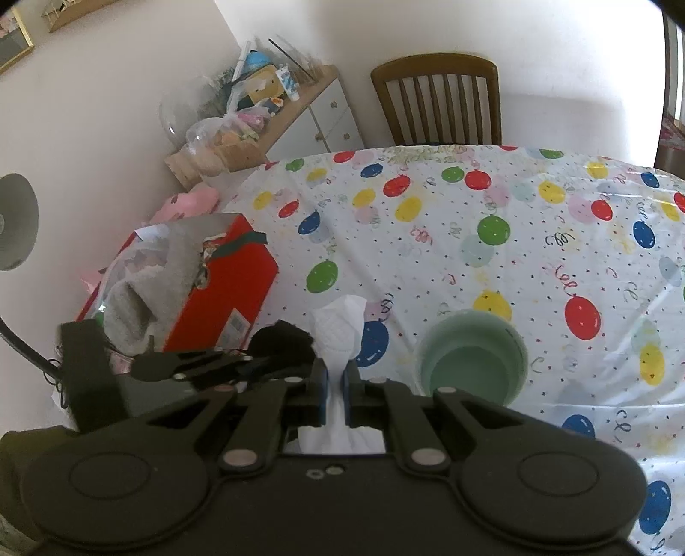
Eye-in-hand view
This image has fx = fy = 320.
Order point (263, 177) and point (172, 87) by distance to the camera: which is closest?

Point (263, 177).

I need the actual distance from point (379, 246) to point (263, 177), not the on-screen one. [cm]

~36.3 centimetres.

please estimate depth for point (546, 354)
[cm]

~25.0 centimetres.

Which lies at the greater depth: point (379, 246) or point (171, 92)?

Point (171, 92).

